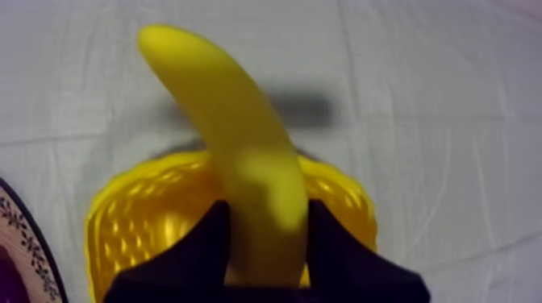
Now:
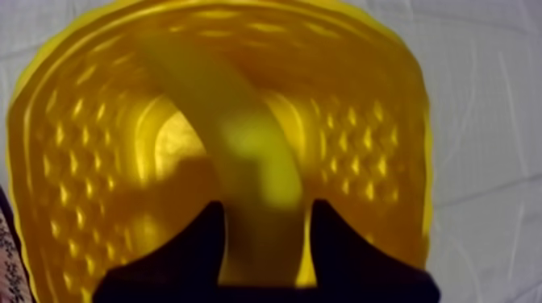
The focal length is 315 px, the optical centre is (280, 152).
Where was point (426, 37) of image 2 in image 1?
[405, 138]
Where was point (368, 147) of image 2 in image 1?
hidden
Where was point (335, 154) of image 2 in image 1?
hidden
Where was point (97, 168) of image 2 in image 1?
[139, 248]
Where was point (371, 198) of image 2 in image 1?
hidden
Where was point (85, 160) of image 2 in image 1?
[131, 244]
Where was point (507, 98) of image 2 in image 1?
[479, 182]
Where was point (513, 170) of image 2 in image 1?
[481, 244]
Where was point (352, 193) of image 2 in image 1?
hidden
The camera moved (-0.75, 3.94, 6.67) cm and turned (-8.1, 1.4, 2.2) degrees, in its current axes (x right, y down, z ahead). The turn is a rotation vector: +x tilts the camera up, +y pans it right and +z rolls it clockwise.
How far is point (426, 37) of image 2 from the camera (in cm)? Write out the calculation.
Same point in image 1: (405, 138)
Lens distortion: too large to triangulate
Depth ≈ 24.8 cm
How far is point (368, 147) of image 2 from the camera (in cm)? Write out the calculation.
Same point in image 1: hidden, so can't triangulate
Depth ≈ 16.8 cm
